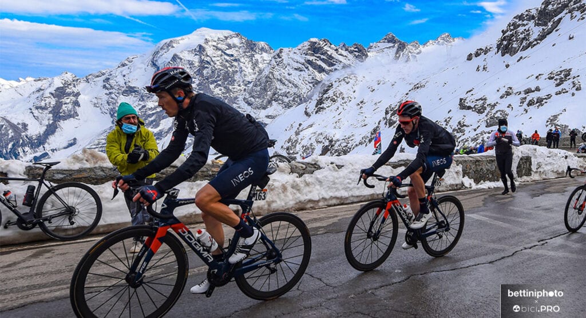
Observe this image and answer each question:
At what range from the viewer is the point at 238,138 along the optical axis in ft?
12.8

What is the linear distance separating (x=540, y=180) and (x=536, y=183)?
49.9 inches

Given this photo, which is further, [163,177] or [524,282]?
[163,177]

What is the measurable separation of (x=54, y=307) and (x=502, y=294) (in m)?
4.38

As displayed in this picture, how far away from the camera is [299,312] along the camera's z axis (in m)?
3.84

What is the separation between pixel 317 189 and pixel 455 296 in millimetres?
5385

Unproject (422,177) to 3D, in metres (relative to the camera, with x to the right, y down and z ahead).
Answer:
(1.71, 0.25, 5.56)

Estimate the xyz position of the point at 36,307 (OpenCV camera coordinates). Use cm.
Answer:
(-242, 140, 397)

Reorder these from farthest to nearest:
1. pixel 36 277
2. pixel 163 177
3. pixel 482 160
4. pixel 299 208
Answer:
pixel 482 160, pixel 299 208, pixel 163 177, pixel 36 277

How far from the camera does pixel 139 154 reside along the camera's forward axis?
5539 millimetres

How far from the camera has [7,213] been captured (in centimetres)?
630

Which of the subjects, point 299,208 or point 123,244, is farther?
point 299,208

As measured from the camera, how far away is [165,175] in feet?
25.3

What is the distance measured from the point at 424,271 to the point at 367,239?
749 mm

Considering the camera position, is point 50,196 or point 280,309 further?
point 50,196

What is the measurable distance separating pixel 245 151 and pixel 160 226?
1016 millimetres

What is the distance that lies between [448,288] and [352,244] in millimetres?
1116

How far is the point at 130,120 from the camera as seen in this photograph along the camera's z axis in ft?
18.9

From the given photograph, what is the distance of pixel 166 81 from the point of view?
141 inches

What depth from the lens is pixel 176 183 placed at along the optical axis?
3.32 metres

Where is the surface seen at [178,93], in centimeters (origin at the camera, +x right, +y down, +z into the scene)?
(-99, -57, 365)

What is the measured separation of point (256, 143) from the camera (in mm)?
3986

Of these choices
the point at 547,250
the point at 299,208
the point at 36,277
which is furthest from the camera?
the point at 299,208
